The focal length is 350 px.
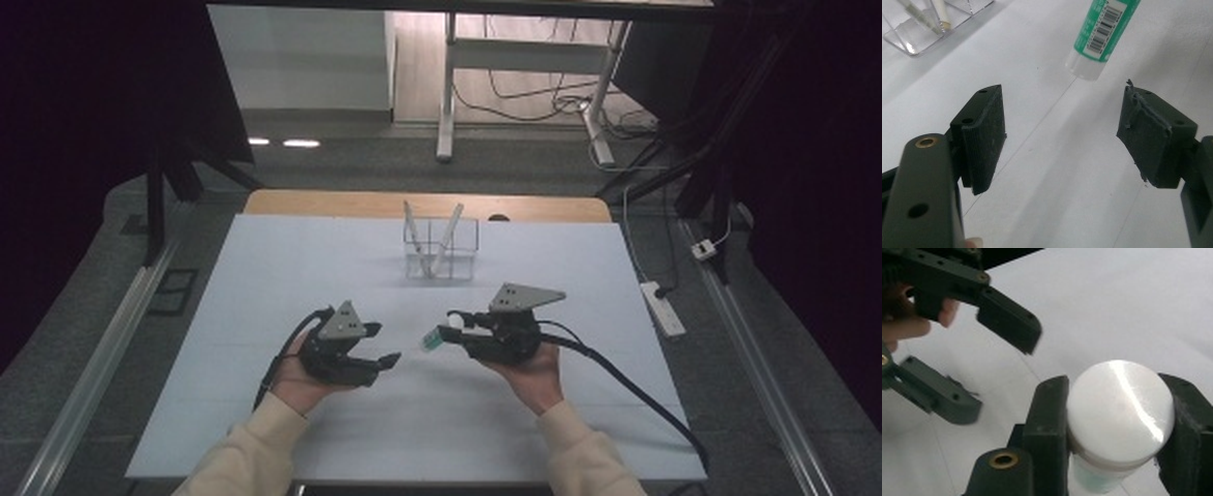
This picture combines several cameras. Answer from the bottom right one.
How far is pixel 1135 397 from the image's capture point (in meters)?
0.087

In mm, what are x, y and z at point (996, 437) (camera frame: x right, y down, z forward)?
(-37, 48, 258)

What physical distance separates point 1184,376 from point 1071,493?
127 mm

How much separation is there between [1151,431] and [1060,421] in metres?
0.023

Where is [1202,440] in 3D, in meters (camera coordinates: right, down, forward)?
(0.033, 0.015, 0.070)

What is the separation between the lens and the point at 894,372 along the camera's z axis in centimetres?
16.0

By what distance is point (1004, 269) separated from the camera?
486mm

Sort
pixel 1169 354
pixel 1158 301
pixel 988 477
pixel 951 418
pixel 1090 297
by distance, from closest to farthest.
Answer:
pixel 988 477
pixel 951 418
pixel 1169 354
pixel 1158 301
pixel 1090 297

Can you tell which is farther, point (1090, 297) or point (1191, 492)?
point (1090, 297)

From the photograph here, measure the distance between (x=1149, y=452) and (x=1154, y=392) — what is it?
0.016 m

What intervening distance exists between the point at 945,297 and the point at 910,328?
0.138 ft

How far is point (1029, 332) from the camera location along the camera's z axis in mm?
200

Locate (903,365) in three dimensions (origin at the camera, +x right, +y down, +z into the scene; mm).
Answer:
(-63, -3, 159)

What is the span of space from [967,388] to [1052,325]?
0.352ft

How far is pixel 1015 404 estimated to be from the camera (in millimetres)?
281

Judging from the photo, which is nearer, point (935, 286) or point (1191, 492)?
point (1191, 492)

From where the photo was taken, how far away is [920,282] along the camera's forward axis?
196mm

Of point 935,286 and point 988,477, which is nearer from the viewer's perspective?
point 988,477

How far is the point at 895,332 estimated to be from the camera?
0.227 metres

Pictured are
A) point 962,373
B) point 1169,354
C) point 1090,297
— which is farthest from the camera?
point 1090,297

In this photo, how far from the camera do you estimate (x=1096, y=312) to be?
0.357m

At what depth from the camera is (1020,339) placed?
8.12 inches
